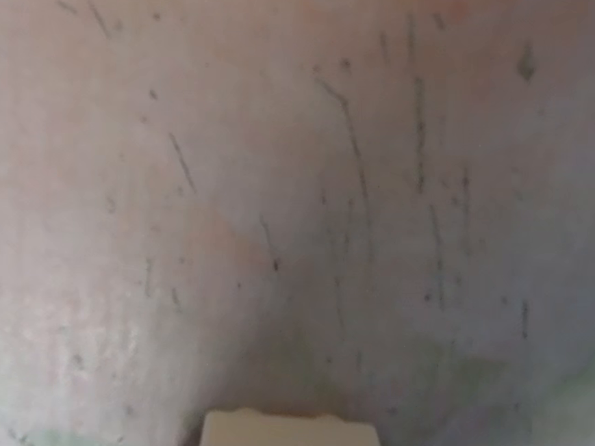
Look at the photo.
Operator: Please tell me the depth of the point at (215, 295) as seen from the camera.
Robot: 8.3 centimeters
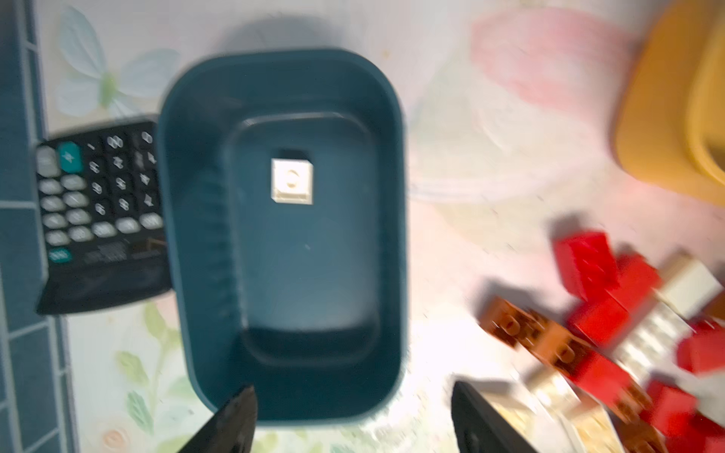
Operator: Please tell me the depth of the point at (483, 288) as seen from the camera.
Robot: 24.3 centimeters
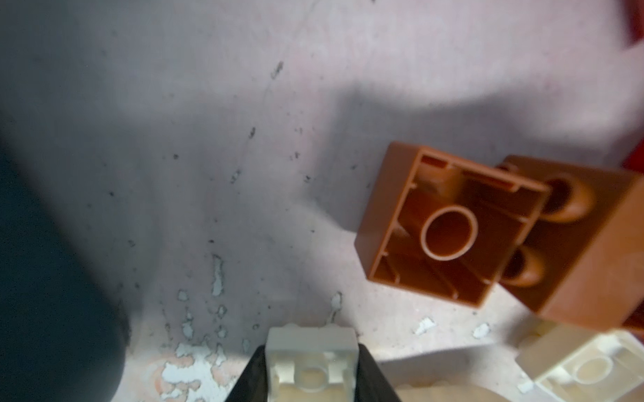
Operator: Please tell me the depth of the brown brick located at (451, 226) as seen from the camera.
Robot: 6.1 centimeters
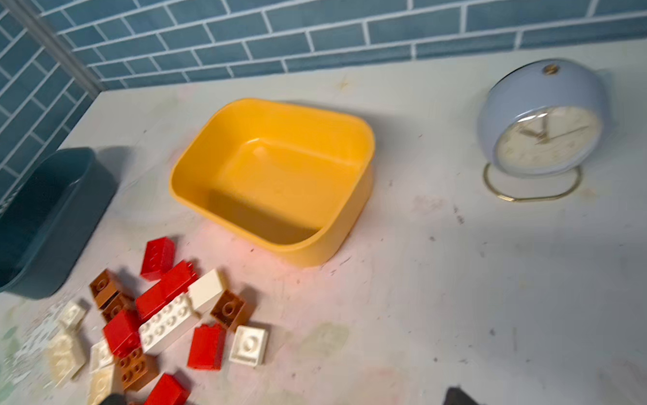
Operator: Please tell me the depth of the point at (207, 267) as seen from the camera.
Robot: 39.7 centimeters
